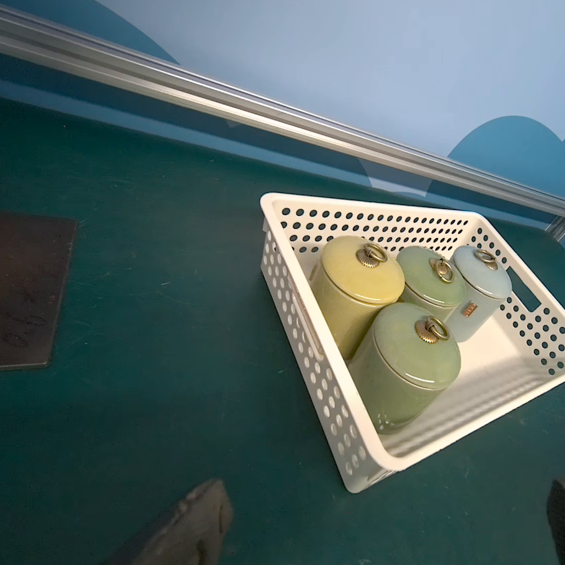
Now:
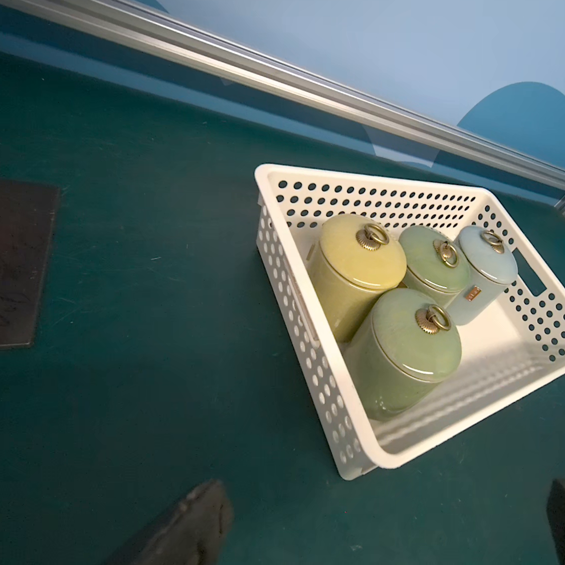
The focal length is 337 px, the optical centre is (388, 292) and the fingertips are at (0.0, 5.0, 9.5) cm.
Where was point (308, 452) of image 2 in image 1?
[313, 466]
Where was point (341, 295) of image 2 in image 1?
[343, 311]
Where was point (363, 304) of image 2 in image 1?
[364, 319]
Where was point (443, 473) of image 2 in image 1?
[449, 486]
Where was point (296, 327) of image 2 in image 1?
[300, 343]
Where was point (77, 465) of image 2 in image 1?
[88, 480]
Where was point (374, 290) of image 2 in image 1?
[375, 305]
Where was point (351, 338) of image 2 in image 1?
[353, 355]
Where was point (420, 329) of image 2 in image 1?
[420, 339]
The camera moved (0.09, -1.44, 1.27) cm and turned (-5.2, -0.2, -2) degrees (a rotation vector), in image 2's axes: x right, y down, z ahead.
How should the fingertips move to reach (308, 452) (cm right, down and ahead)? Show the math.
Same point in image 1: (313, 466)
Lens distortion: small
Without the rotation = (313, 466) rotated by (5.2, 0.2, 2) degrees = (312, 426)
Parallax in y = 426 - 452 = -26 px
Pixels from centre = 426 - 292 = 134 px
Depth = (focal length * move down - pixels from centre * move ahead) / parallax = (337 * (-1.44) - 134 * 1.27) / (-26) = (-485.28 - 170.18) / (-26) = -655.46 / (-26) = 25.2 cm
Right of the camera ~ -6.0 cm
Down from the camera ~ 11.2 cm
Offset = (right, down, depth) - fingertips = (-6.0, 11.2, 25.2) - (0.0, 5.0, 9.5) = (-6.0, 6.2, 15.7) cm
Between the fingers? no
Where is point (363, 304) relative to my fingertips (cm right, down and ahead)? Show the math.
Same point in image 1: (364, 319)
Lens distortion: small, but non-square pixels can throw off triangulation
Estimated depth ~ 27.3 cm
Right of the camera = (x - centre x) * depth / focal length = (363 - 388) * 27.3 / 337 = -2.0 cm
Down from the camera = (y - centre y) * depth / focal length = (304 - 292) * 27.3 / 337 = 1.0 cm
Offset = (right, down, depth) - fingertips = (-2.0, 1.0, 27.3) - (0.0, 5.0, 9.5) = (-2.0, -4.0, 17.8) cm
Between the fingers? no
